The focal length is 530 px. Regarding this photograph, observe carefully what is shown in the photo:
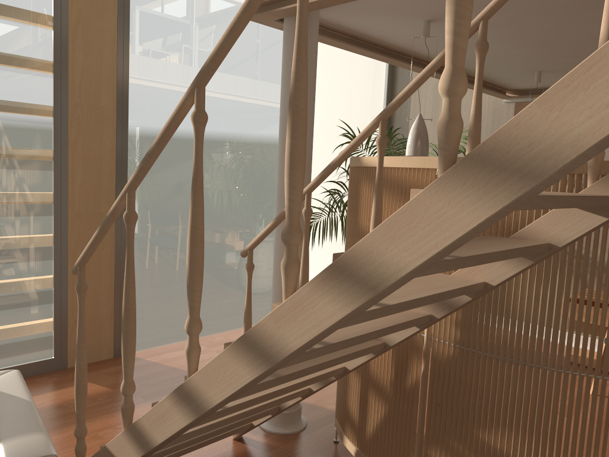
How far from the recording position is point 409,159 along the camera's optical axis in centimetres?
234

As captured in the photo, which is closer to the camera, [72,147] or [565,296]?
[565,296]

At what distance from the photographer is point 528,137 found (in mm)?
883

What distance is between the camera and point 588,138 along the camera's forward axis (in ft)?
2.69

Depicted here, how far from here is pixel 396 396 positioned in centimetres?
245

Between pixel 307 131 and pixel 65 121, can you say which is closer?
pixel 307 131

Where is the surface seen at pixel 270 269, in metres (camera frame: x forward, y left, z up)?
(5.36, 0.35, -0.41)

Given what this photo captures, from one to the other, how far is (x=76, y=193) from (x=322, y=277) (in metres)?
3.17

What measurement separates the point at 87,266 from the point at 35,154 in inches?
35.2

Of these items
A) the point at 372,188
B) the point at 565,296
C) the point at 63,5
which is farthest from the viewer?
the point at 63,5

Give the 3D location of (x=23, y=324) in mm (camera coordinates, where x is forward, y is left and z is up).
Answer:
(3704, 1973, -670)

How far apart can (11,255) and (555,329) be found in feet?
11.0

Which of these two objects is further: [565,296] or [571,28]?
[571,28]

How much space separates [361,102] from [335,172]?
92 centimetres

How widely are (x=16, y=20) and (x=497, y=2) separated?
10.1 ft

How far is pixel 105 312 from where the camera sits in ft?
13.5

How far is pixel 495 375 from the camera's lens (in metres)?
2.10

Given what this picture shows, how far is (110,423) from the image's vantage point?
10.3 feet

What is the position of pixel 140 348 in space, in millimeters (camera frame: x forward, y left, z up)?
(4400, 1367, -1000)

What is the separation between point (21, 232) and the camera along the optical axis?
3.63 m

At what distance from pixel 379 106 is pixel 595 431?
418 cm

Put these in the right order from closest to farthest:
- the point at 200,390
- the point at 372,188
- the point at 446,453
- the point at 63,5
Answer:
the point at 200,390 < the point at 446,453 < the point at 372,188 < the point at 63,5

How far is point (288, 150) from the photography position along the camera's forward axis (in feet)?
4.25
